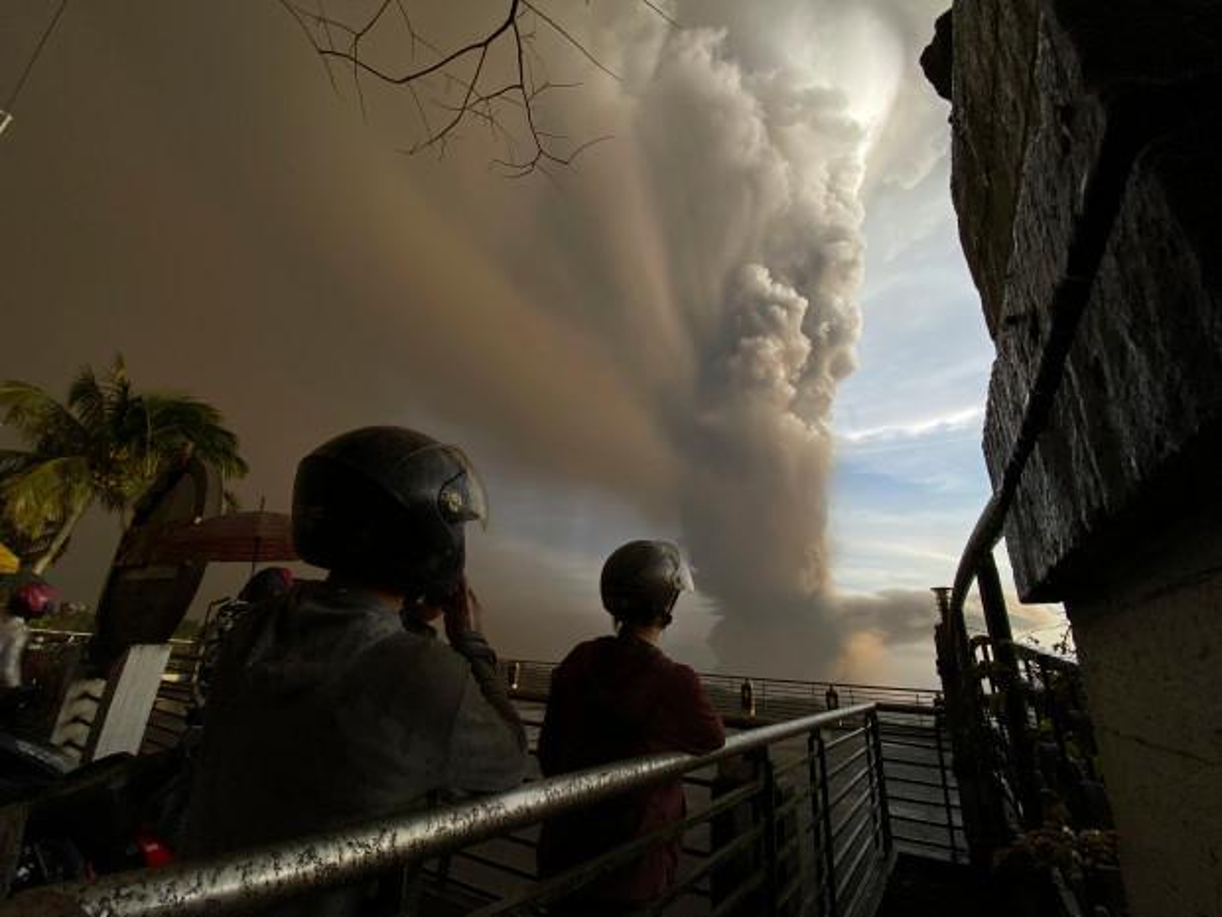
Would a ruler show the dark jacket at (611, 730) as wider than 0.8 metres? Answer yes or no. -> No.
how wide the black motorcycle helmet at (387, 509) is in m? No need to be exact. -> 0.3 metres.
Need the closer of the dark jacket at (611, 730) and the black motorcycle helmet at (387, 509) to the camera. -> The black motorcycle helmet.
